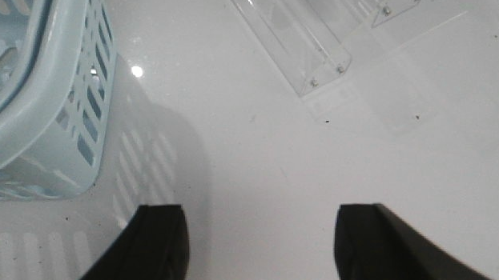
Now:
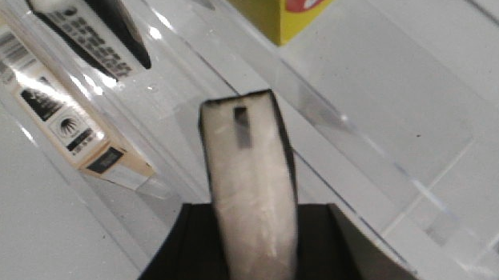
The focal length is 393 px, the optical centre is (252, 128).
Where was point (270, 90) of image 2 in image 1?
moved
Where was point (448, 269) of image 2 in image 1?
[439, 71]
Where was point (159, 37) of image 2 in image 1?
out of view
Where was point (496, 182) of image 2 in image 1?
[478, 35]
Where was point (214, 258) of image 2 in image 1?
on the gripper
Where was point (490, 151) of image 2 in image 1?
[477, 19]
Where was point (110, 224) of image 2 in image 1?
[229, 1]
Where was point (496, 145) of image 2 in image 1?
[482, 17]
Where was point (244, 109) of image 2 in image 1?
moved
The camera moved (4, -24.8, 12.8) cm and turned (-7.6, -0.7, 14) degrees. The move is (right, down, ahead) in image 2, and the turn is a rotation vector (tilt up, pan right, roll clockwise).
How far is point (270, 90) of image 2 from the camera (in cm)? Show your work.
In image 1: it moved, so can't triangulate
Estimated depth ≈ 10.0 cm
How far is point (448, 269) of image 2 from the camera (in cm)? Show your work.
In image 1: (439, 71)
Lens distortion: small
With the camera's turn undone = (439, 71) rotated by (7.6, 0.7, -14) degrees = (425, -30)
Parallax in y = -30 − 269 = -299 px
Pixels from centre = -30 − 128 = -158 px
Depth = (focal length × move down − pixels from centre × move ahead) / parallax = (393 × (-24.8) − (-158) × 12.8) / (-299) = (-9746.4 − (-2022.4)) / (-299) = -7724 / (-299) = 25.8 cm
